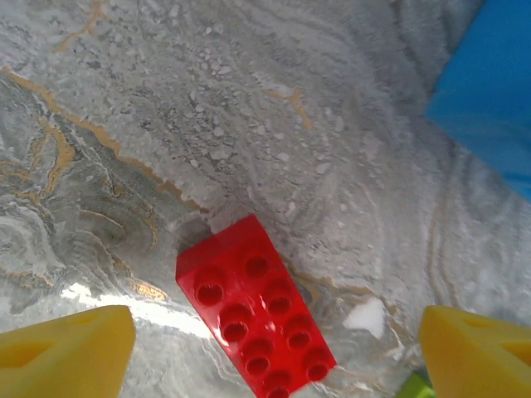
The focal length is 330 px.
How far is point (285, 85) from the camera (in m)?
0.111
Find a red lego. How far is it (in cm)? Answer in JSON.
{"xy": [233, 277], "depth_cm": 10.2}
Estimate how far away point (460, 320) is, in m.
0.077
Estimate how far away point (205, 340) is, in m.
0.128
